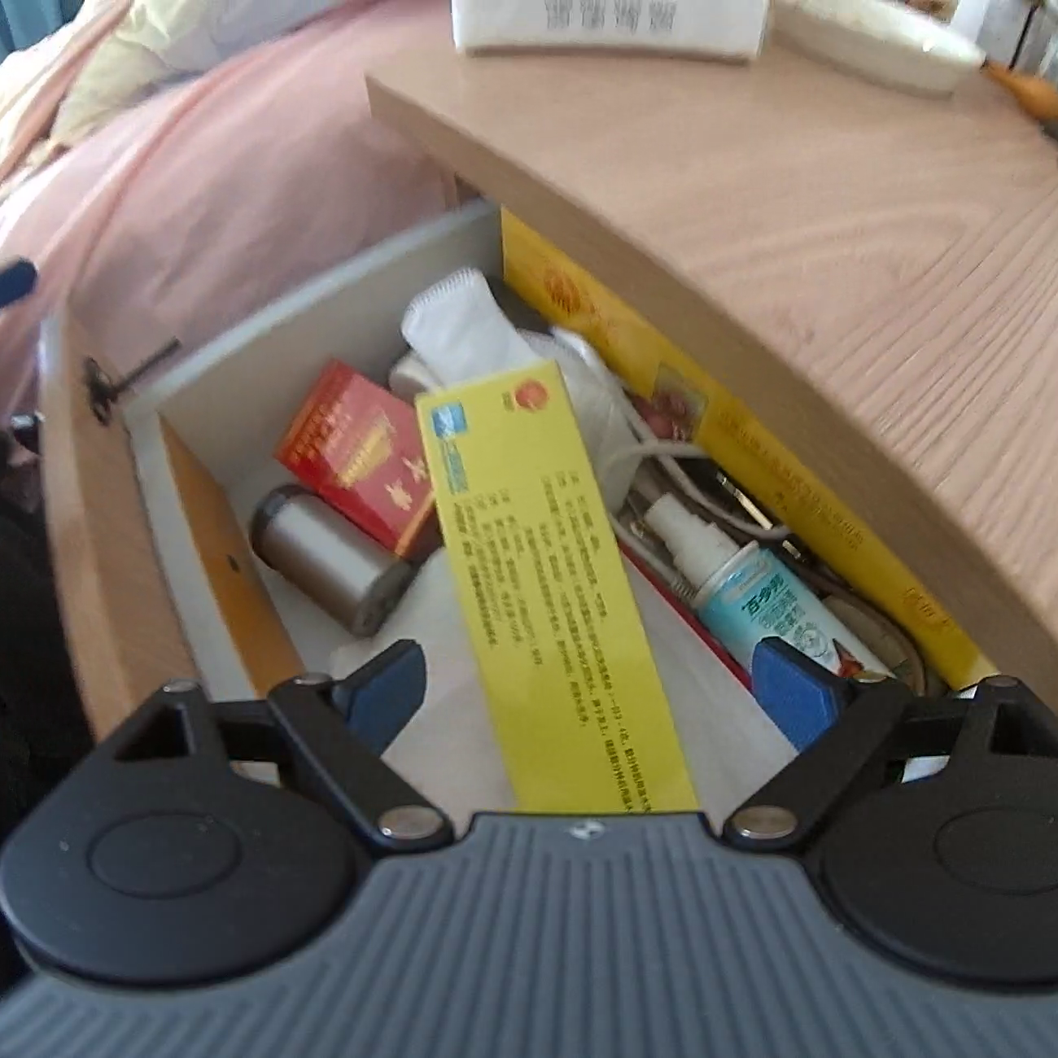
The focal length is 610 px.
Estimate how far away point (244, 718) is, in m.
0.079
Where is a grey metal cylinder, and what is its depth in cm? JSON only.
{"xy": [319, 558], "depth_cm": 21.6}
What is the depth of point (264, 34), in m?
0.269
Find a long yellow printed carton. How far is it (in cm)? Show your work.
Location: (551, 587)
Opposite edges: (467, 627), (628, 580)
Apparent size = √((628 - 467)² + (627 - 580)²) = 168 px
True size ≈ 5.1 cm
Depth = focal length × true size / apparent size = 610 × 5.1 / 168 = 18.5 cm
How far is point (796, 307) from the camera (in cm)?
13.2
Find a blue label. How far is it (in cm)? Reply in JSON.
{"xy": [749, 591], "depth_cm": 20.7}
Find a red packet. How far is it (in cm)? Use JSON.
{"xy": [356, 456], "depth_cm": 24.6}
